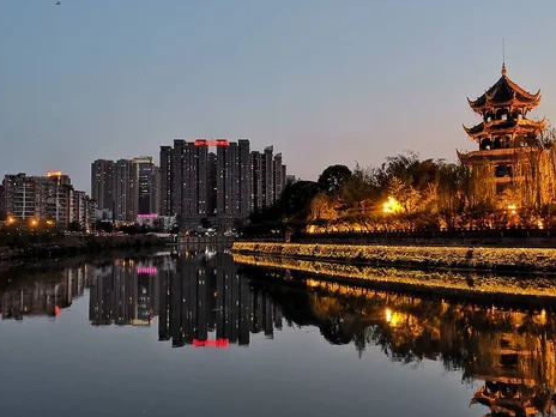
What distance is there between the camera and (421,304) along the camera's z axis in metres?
21.3

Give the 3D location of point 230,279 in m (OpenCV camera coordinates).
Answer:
(-2.85, 4.31, 37.19)

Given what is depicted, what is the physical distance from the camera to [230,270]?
155ft

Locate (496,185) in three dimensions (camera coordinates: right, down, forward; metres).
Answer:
(16.75, -1.79, 46.20)

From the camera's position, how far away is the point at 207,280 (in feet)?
119

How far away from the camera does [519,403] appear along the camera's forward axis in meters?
9.22

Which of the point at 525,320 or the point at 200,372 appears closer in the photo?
the point at 200,372

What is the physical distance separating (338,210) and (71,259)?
1158 inches

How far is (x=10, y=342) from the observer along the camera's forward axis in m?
15.6

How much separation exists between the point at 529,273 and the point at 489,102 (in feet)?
65.7

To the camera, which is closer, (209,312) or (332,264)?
(209,312)

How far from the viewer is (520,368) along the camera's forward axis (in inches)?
451

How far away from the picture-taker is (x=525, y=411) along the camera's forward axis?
347 inches

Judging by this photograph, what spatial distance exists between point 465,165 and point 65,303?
32.4 metres

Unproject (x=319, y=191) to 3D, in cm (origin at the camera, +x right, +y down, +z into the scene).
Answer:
(522, -218, 7685)

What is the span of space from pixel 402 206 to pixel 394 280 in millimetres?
19852

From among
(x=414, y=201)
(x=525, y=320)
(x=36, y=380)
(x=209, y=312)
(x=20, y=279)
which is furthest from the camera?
(x=414, y=201)

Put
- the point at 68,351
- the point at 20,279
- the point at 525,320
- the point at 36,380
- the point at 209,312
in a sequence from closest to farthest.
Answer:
1. the point at 36,380
2. the point at 68,351
3. the point at 525,320
4. the point at 209,312
5. the point at 20,279

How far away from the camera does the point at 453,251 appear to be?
36.4 meters

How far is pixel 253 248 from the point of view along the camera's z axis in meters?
78.9

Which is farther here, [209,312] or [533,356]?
[209,312]

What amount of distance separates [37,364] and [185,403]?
15.2 ft

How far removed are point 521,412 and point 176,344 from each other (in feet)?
29.4
